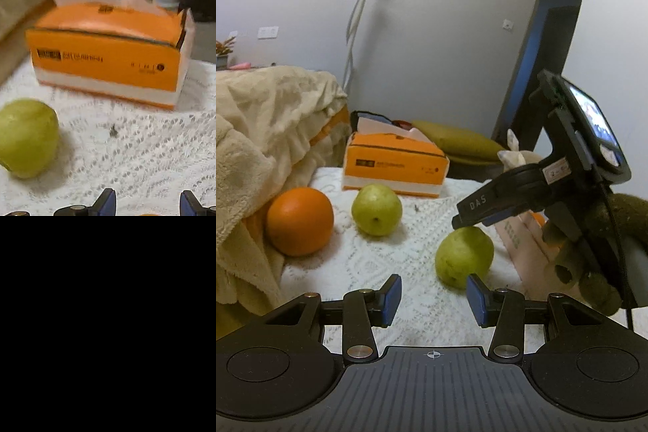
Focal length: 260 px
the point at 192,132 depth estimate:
23 cm
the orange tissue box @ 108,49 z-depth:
23 cm
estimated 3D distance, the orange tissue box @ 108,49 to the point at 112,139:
8 cm
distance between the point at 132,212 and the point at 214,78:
17 cm
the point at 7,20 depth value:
31 cm
